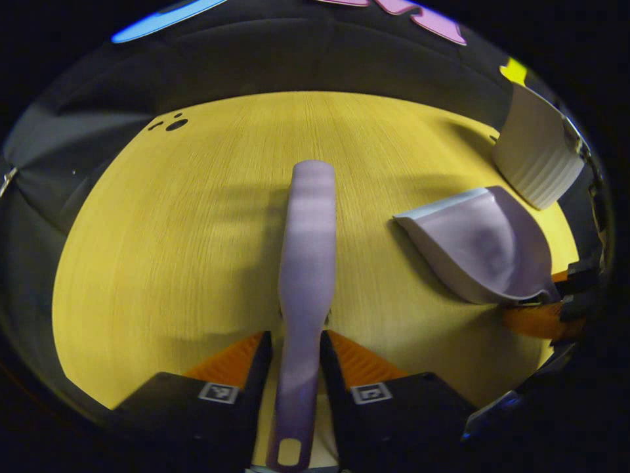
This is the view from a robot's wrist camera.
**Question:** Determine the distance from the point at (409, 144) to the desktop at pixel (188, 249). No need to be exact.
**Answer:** About 32 cm.

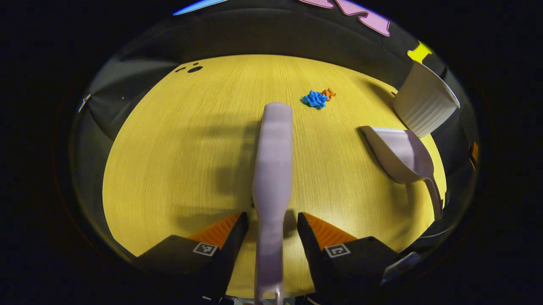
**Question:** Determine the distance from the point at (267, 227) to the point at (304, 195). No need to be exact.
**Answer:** About 8 cm.

